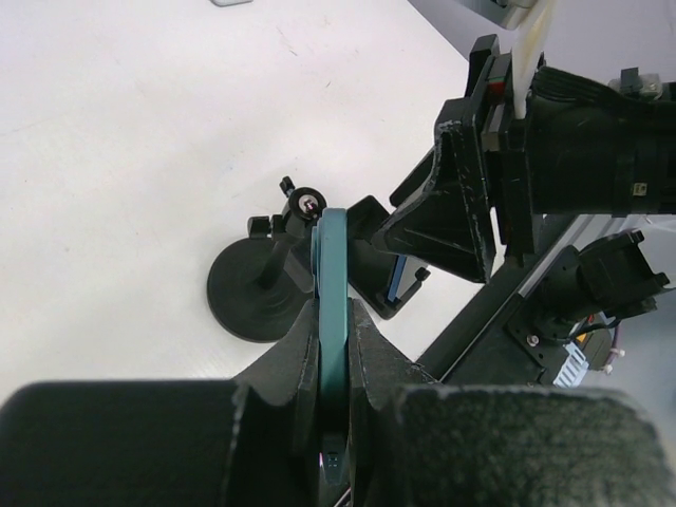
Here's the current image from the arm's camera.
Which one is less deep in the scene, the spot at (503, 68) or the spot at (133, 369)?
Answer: the spot at (503, 68)
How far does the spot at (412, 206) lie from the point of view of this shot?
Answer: about 23 cm
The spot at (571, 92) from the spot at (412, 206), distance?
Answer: about 9 cm
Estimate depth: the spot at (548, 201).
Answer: about 19 cm
